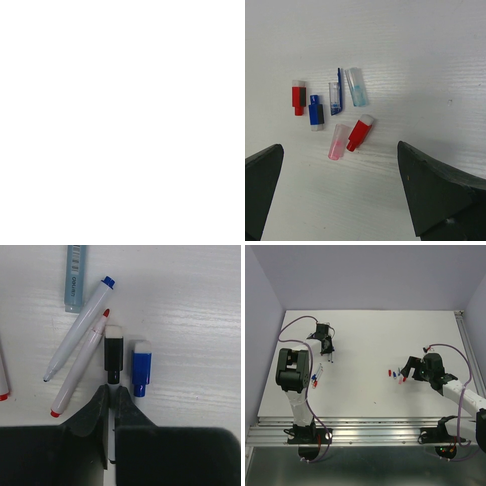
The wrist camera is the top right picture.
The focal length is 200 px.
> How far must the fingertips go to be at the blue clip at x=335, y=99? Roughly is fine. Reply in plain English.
approx 7 cm
